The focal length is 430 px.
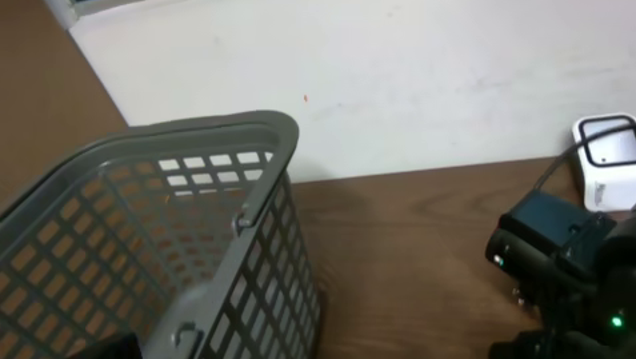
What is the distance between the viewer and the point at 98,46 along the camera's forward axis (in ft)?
2.45

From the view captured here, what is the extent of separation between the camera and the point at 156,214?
0.57m

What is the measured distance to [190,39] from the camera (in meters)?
0.70

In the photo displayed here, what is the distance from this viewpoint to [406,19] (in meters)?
0.61

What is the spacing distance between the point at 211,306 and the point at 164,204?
31.6cm

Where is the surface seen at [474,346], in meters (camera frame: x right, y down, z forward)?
(0.180, 0.192, 0.479)

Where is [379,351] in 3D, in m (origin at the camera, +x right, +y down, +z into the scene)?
(0.074, 0.208, 0.510)

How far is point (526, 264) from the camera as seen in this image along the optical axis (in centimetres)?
30.2

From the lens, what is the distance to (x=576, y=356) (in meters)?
0.08

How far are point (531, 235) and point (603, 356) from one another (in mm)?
242

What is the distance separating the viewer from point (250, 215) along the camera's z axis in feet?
1.07

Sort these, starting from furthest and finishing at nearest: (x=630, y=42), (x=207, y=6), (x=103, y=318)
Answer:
(x=207, y=6) → (x=630, y=42) → (x=103, y=318)

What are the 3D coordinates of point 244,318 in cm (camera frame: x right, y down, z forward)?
(-5.8, 11.1, 34.4)

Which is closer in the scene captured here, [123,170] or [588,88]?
[123,170]

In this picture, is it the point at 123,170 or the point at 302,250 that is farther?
the point at 123,170

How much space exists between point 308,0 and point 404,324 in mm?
462

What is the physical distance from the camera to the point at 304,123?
0.76 metres

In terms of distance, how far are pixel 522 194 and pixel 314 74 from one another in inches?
14.70

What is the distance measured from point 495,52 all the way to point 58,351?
2.152 ft

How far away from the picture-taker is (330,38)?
2.143 ft

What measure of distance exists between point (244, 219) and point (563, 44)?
0.52 metres

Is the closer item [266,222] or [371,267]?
[266,222]

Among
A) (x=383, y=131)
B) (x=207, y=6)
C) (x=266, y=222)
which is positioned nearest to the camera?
(x=266, y=222)
